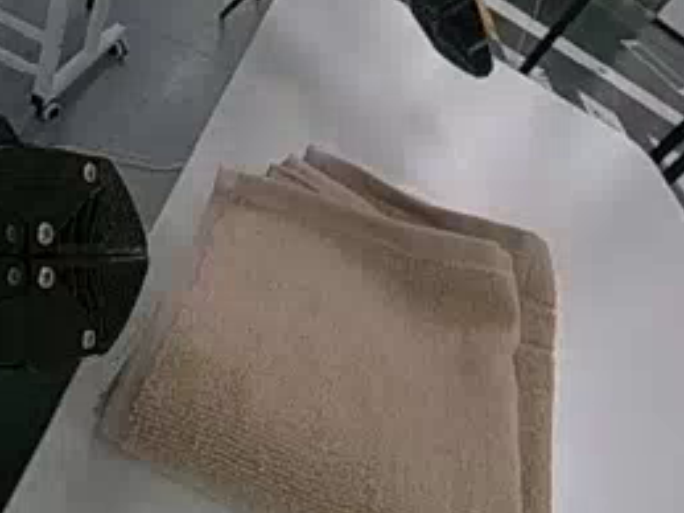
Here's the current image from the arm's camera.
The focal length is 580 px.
[INFO] the spot at (624, 154) or the spot at (178, 75) farther away: the spot at (178, 75)
[INFO] 3D distance between the spot at (426, 165) and the spot at (511, 40): 446.8 centimetres
[INFO] Euclidean distance the spot at (257, 43) to the spot at (178, 75): 148.9 centimetres
[INFO] the spot at (545, 212) z distance from camera: 53.6 centimetres
[INFO] the spot at (518, 122) distance from lens: 67.4 centimetres
[INFO] measured depth of the spot at (257, 43): 48.1 centimetres
